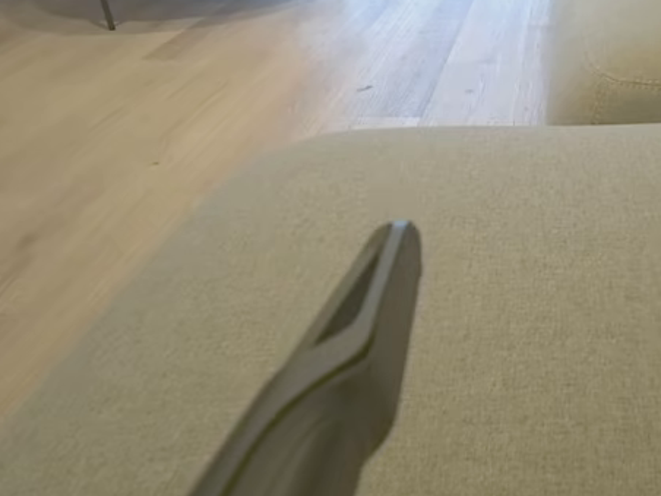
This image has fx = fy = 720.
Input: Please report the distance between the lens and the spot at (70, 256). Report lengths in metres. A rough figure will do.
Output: 1.18 metres
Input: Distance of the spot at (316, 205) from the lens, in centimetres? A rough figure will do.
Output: 44 centimetres
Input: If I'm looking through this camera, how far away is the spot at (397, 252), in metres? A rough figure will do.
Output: 0.10 metres
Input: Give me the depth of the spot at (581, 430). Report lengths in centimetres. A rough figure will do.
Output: 26 centimetres
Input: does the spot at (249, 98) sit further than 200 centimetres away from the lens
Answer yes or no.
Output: no
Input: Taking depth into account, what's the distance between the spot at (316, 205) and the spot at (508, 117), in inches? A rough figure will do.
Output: 38 inches
